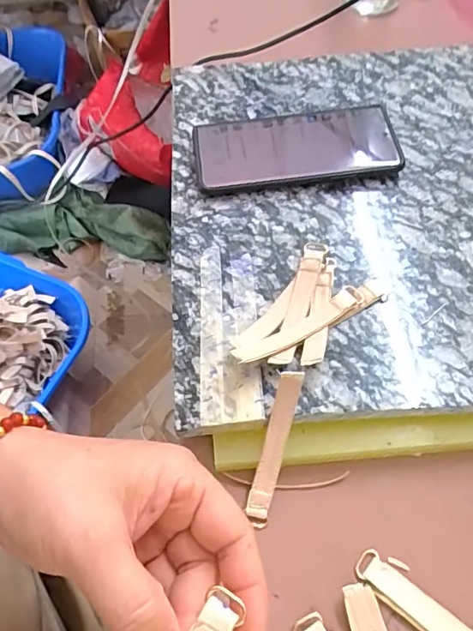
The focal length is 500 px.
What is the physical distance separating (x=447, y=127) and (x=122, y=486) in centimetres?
38.8

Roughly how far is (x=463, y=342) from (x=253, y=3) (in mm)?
644

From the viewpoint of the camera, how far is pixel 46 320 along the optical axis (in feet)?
3.376

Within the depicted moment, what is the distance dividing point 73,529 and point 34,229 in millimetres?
1202

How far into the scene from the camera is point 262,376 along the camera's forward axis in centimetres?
31.9

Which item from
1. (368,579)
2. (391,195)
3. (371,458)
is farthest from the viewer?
(391,195)

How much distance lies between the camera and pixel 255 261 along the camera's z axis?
362mm

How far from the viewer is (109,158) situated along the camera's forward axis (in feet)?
3.962

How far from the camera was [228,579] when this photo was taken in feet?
0.678

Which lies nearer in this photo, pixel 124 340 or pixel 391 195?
pixel 391 195

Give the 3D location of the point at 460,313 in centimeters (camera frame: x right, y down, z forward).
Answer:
(15.0, -0.1, 33.6)

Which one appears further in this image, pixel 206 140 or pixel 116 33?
pixel 116 33

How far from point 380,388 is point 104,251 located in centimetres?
107.6

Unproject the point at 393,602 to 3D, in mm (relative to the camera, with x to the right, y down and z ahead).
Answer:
(88, 161, 282)

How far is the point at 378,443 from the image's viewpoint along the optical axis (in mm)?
311

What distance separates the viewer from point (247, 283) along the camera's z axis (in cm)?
35.3

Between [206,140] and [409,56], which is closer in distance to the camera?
[206,140]

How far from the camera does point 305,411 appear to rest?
30.8cm

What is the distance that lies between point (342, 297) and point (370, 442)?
0.314ft

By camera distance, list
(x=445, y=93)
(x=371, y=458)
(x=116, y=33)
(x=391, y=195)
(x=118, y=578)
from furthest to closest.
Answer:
1. (x=116, y=33)
2. (x=445, y=93)
3. (x=391, y=195)
4. (x=371, y=458)
5. (x=118, y=578)

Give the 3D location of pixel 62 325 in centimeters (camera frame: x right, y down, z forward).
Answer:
(-36.0, 2.0, 104.3)

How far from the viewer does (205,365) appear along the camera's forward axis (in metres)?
0.323

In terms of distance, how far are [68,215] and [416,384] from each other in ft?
3.678
